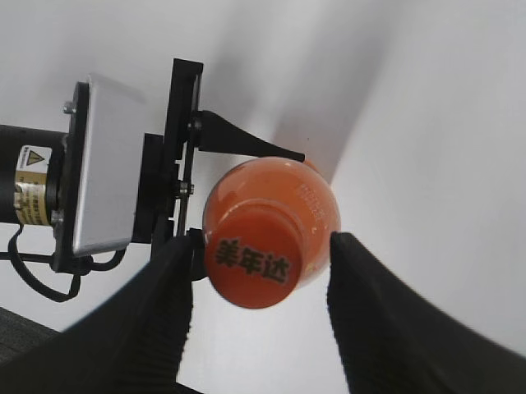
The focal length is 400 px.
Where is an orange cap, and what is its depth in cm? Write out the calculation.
Position in the image: (252, 254)
Edge pixels: (224, 296), (287, 218)
Size in the image = sqrt((287 - 224)^2 + (296 - 218)^2) = 100 px
True size ≈ 3.0 cm
Depth = focal length * true size / size in the image = 400 * 3.0 / 100 = 12.0 cm
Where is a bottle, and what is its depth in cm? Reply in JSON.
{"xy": [271, 217], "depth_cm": 11.9}
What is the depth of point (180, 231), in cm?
25.6
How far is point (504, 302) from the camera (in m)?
0.337
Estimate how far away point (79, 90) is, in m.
0.163
